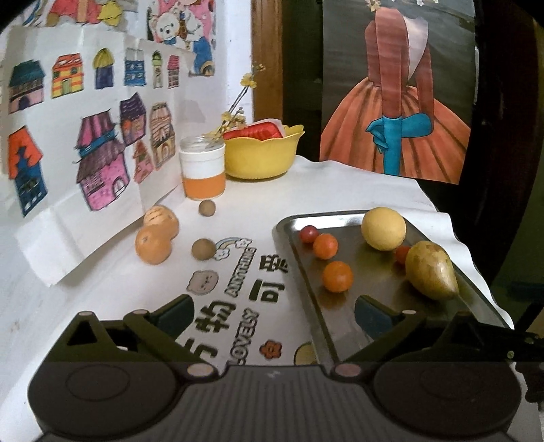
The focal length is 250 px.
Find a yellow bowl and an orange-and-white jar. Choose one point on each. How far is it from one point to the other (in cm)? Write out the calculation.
Yellow bowl: pixel (261, 153), depth ≈ 45.6 cm
Orange-and-white jar: pixel (203, 169), depth ≈ 40.9 cm
Gap across the image ≈ 10.6 cm
Depth gap = 45.6 - 40.9 = 4.7 cm
Distance = √(gap across the image² + depth gap²) = √(10.6² + 4.7²) = 11.6 cm
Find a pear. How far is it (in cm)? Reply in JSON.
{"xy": [430, 270], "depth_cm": 21.5}
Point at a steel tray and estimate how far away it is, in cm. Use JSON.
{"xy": [343, 322], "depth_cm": 21.7}
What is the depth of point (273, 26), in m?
0.472
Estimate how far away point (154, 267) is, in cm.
28.2
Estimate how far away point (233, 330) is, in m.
0.211
